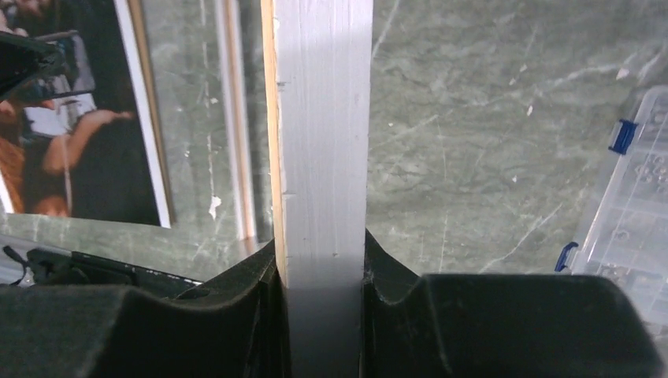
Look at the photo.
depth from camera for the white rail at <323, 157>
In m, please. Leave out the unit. 0.079
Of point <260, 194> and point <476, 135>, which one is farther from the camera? point <260, 194>
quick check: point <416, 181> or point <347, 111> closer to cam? point <347, 111>
